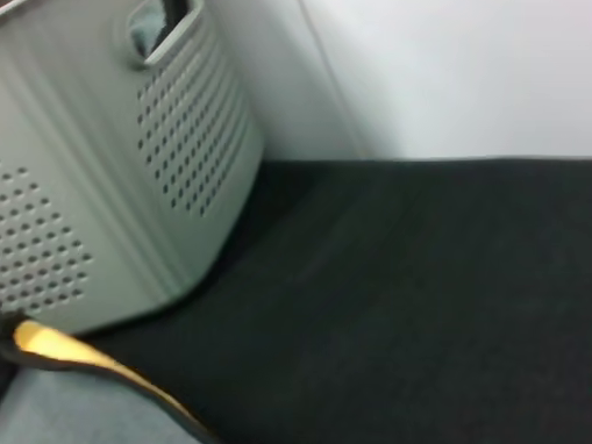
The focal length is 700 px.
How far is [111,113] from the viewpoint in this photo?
39.5cm

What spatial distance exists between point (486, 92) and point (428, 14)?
0.067 m

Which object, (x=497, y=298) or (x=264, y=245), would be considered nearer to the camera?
(x=497, y=298)

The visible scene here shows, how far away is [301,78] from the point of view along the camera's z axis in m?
0.586

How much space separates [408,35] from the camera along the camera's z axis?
0.498m

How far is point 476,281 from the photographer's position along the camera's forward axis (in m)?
0.373

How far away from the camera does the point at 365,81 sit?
0.548 metres

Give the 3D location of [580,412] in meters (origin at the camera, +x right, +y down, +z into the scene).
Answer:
(0.115, 0.077, 0.282)

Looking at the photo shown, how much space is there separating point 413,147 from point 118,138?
0.257 m

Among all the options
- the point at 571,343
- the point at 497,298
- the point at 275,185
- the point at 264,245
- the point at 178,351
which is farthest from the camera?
the point at 275,185

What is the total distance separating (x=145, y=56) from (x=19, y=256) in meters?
0.141

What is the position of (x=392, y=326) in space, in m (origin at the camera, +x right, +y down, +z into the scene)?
(0.050, 0.054, 0.366)

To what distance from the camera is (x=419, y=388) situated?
0.325 metres

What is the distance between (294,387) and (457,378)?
0.083 m

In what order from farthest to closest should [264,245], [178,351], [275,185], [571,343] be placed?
[275,185], [264,245], [178,351], [571,343]

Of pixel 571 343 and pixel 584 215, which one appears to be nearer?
pixel 571 343

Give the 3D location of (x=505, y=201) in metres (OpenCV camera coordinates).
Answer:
(0.127, -0.012, 0.427)

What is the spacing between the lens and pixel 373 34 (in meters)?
0.514

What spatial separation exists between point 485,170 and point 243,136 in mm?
187

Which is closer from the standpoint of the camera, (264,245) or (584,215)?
(584,215)

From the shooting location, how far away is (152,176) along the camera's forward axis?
0.423 m

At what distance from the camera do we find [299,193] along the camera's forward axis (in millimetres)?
536
